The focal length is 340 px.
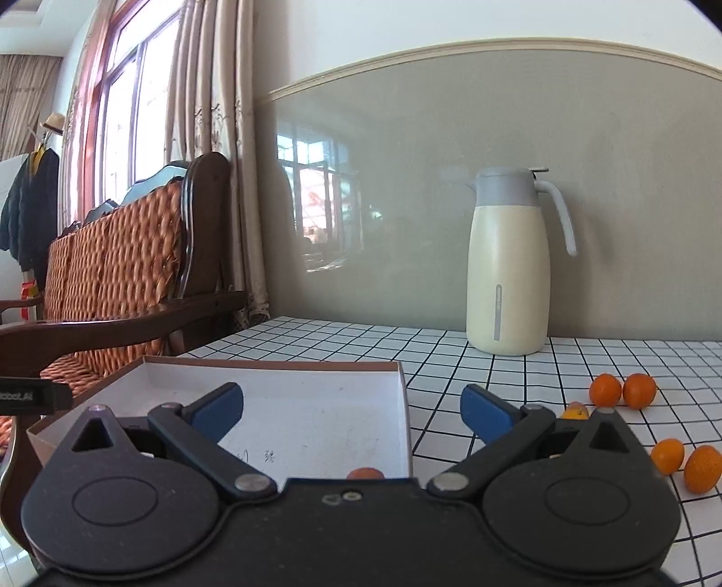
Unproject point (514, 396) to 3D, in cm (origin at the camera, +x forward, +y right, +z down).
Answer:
(34.3, 18.1, 10.1)

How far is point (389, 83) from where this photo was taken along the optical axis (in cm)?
58.8

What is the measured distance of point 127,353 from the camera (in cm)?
72.5

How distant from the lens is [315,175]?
0.71m

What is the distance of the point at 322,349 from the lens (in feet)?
1.78

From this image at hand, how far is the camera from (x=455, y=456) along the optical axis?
0.26 metres

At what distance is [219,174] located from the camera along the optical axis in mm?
717

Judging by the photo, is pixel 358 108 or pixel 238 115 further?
pixel 238 115

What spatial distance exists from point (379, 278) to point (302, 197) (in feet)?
0.85

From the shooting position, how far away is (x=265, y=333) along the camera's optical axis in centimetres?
64.4

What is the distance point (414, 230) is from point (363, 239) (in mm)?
112

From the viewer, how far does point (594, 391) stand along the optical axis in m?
0.28

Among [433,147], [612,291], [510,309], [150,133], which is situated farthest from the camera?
[150,133]

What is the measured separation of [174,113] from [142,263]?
0.46m

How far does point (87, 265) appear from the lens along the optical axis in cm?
95.8

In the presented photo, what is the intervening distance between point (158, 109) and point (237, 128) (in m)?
0.81

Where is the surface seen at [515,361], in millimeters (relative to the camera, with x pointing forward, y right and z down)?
(436, 227, 77)

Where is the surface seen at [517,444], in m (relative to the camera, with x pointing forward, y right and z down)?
(0.069, 0.038, 0.032)

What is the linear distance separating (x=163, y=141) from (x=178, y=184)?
31.2 cm

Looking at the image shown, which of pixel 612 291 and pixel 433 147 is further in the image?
pixel 433 147

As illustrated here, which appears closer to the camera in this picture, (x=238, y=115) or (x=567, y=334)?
(x=567, y=334)

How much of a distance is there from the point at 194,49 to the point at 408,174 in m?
0.77

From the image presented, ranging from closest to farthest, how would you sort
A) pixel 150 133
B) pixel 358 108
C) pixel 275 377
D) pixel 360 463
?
pixel 360 463, pixel 275 377, pixel 358 108, pixel 150 133
